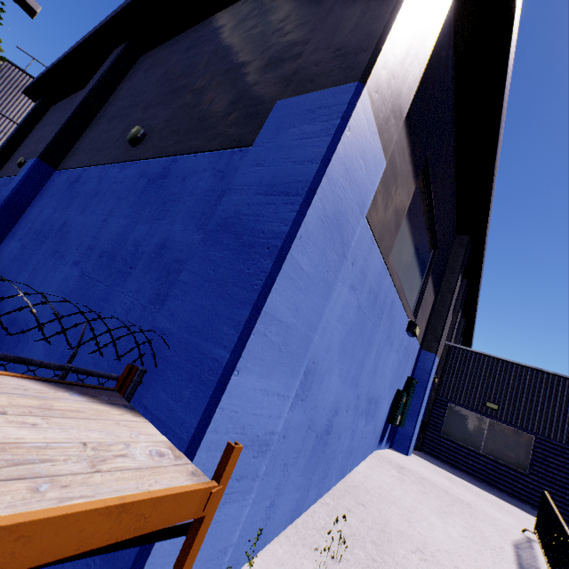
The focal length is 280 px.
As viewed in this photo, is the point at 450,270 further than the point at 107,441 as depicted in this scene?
Yes

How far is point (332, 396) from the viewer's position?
15.0 feet

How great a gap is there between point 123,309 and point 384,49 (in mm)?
3963

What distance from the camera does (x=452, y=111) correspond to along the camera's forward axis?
23.3 feet

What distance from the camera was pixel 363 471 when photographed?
20.9ft

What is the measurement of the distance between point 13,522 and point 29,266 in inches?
285

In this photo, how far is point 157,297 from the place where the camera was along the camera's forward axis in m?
3.35

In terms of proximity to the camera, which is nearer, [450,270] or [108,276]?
[108,276]

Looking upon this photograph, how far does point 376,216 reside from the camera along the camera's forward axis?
4512 millimetres

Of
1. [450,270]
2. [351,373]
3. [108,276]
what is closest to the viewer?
[108,276]

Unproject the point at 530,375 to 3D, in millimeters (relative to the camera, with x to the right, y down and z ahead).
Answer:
(10267, 3806, 11883)

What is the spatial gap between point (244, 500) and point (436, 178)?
776cm

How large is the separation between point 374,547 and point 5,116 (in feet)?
85.4

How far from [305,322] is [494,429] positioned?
13.9 metres

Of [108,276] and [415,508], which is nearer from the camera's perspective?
[108,276]

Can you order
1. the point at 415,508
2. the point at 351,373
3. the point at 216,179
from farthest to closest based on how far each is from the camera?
the point at 415,508
the point at 351,373
the point at 216,179

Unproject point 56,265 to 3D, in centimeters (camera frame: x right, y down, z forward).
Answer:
(-427, -36, 533)

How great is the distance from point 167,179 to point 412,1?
379 centimetres

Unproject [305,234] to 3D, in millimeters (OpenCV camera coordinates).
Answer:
(159, -381, 2160)

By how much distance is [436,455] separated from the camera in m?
12.2

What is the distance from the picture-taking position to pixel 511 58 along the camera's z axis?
6141 mm

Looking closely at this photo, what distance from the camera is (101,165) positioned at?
6.64 m

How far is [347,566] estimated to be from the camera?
12.5 ft
